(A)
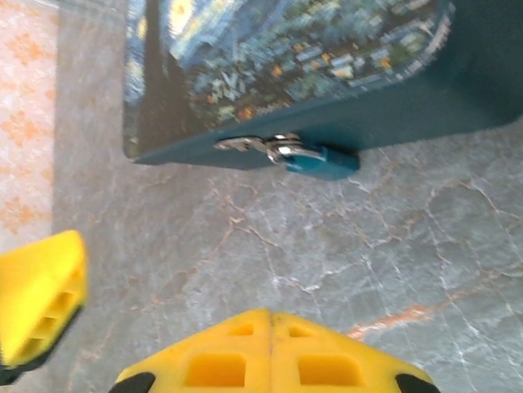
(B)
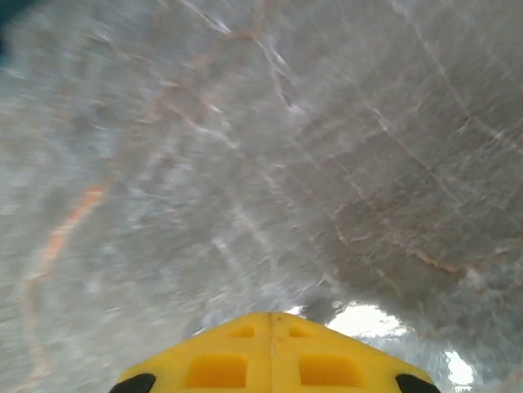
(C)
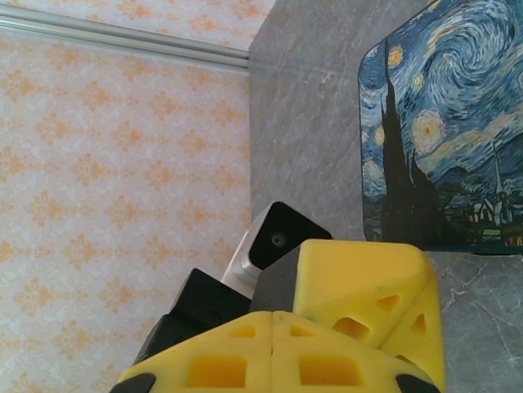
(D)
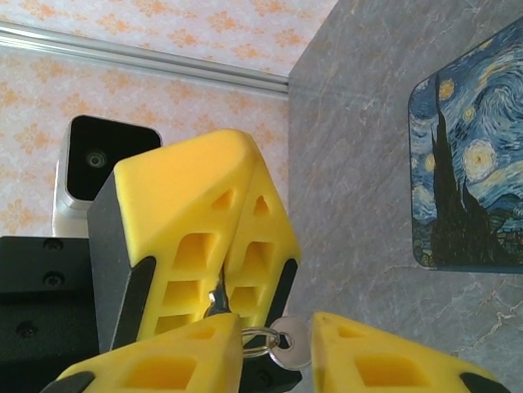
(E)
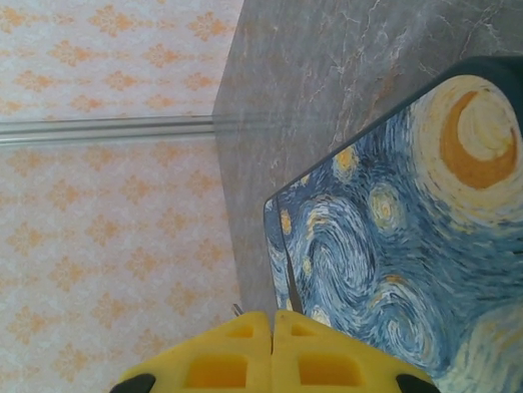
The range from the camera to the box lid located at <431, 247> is 95 millimeters.
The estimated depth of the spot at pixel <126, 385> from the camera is 63 millimeters.
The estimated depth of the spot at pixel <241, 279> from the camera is 642 millimeters.
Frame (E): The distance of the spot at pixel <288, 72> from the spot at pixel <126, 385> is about 341 millimeters.
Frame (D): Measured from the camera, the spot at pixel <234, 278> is 108 millimeters away.
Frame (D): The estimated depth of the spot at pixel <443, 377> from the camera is 63 millimeters.
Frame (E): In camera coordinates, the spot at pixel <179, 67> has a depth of 623 millimeters.
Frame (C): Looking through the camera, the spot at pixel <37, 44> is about 708 millimeters away.
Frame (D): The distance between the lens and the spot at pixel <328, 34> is 621 millimeters.
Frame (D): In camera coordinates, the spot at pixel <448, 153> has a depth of 235 millimeters.
